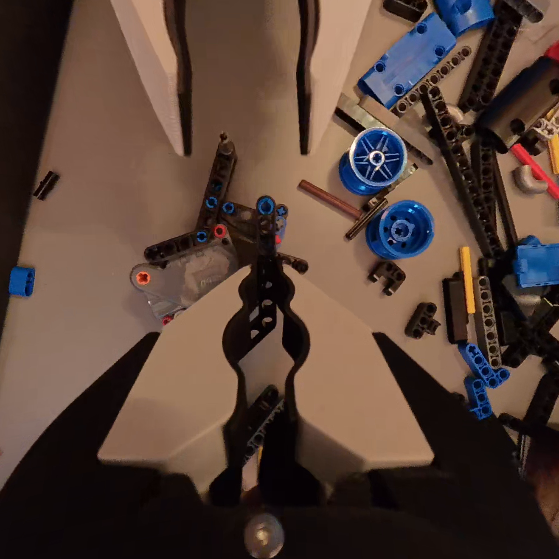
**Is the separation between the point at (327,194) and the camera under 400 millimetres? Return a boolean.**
true

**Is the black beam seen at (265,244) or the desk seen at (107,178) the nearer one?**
the black beam

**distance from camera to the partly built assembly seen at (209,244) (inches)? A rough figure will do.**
6 inches

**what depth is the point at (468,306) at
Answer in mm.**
206 millimetres

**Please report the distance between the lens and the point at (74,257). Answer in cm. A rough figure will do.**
18 centimetres

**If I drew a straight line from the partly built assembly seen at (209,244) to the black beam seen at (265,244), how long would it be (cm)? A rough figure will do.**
4 centimetres

